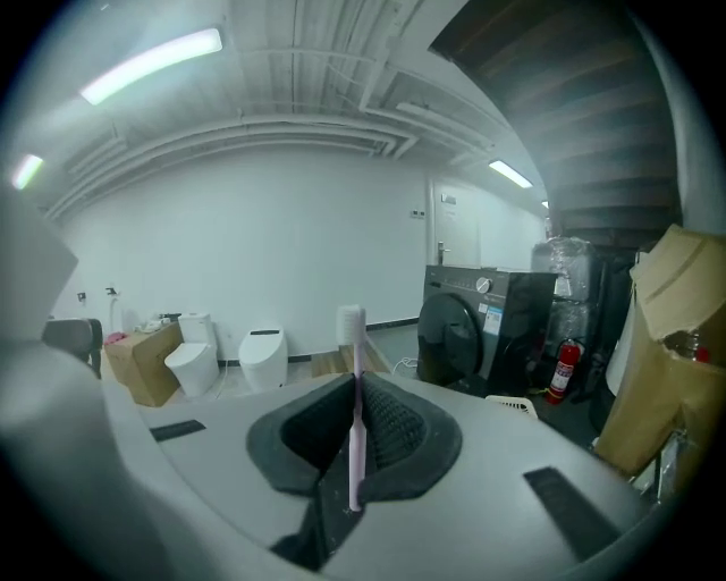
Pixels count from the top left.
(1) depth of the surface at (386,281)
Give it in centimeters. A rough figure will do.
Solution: about 206 cm
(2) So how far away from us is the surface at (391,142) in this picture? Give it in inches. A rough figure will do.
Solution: about 61 in
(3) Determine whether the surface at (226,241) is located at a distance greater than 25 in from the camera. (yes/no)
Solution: yes
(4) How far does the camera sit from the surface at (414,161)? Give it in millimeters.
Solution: about 1961 mm
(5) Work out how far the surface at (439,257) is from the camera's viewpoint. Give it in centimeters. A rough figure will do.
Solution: about 223 cm
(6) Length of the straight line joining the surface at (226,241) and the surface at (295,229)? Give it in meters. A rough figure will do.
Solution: about 0.76 m
